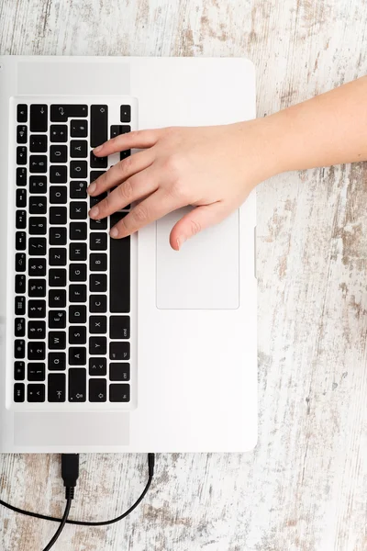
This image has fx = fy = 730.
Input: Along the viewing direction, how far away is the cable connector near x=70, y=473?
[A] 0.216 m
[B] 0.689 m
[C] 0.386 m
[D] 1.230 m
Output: [B]
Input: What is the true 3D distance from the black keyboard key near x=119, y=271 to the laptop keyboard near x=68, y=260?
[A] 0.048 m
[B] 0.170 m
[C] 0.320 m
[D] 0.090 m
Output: [A]
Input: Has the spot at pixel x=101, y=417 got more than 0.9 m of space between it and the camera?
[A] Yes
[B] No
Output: [B]
